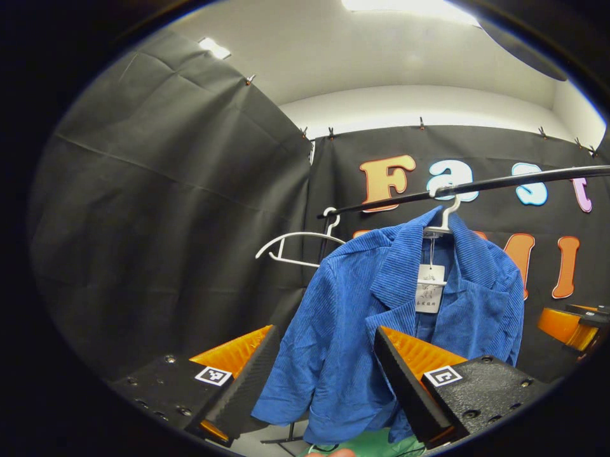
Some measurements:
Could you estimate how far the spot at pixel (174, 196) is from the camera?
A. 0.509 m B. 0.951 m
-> A.
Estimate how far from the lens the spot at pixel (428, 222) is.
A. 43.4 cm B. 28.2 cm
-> B.
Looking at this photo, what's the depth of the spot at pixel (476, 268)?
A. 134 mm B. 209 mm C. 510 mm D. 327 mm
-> B.
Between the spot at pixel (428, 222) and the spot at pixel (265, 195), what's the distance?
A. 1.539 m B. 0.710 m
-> B.
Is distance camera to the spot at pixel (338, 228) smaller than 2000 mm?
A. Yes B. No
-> A.
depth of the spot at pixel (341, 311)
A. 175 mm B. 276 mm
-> B.
